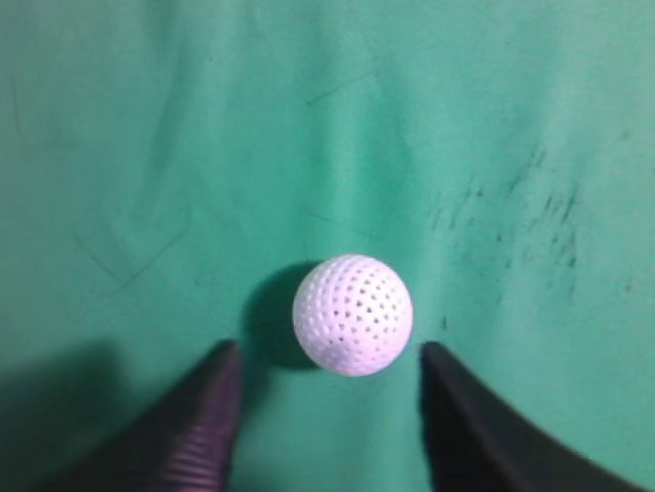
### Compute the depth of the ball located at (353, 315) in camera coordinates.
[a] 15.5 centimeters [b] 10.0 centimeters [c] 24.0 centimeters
[a] 15.5 centimeters

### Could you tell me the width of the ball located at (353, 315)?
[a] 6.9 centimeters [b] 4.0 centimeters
[b] 4.0 centimeters

